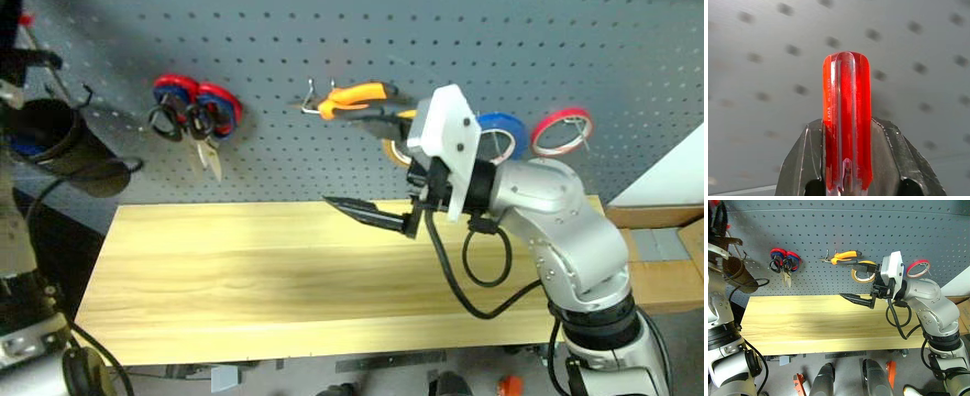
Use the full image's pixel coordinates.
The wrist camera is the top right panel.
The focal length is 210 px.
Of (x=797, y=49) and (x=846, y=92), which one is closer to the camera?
(x=846, y=92)

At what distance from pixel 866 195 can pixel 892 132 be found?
38 mm

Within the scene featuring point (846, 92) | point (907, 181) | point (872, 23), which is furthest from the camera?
point (872, 23)

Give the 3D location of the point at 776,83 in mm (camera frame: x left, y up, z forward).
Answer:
(44, 10, 143)

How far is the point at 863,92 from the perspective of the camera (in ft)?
0.33

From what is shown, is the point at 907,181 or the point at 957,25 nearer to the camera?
the point at 907,181

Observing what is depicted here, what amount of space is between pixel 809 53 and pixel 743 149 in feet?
0.28

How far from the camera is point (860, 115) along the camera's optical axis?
0.325ft

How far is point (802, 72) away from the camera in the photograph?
14.3cm

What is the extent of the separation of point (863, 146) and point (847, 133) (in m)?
0.01

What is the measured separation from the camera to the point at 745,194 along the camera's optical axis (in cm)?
15.4

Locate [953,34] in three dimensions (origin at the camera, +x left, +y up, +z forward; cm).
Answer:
(-7.7, 4.3, 14.2)

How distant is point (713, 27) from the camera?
5.49 inches

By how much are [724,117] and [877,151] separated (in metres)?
0.12

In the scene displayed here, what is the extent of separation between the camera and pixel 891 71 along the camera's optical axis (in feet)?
0.47

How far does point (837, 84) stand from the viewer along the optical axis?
100 mm

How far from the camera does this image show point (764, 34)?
0.14 meters

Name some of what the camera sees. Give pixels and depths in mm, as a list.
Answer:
- red screwdriver [847, 132]: 97 mm
